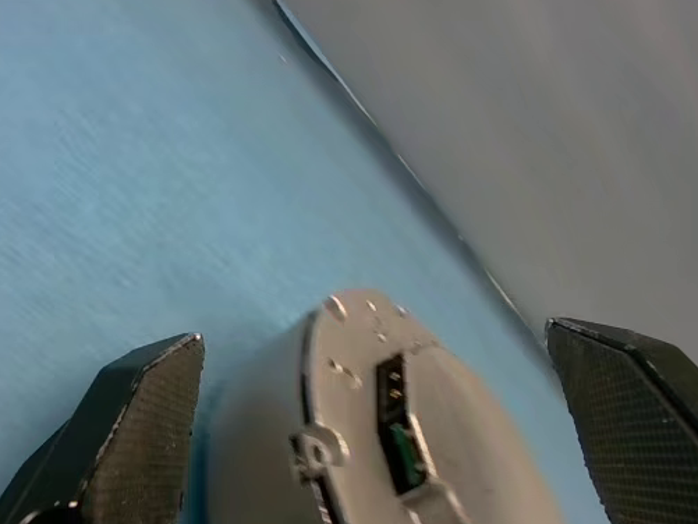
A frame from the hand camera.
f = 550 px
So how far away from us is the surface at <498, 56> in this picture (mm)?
I'd estimate 503mm.

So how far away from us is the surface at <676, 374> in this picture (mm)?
I'd estimate 75mm.

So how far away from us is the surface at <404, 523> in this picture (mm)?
I'd estimate 95mm.

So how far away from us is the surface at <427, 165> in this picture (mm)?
I'd estimate 555mm.

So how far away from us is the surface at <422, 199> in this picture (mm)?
I'd estimate 537mm.

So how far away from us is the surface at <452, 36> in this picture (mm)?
I'd estimate 502mm.

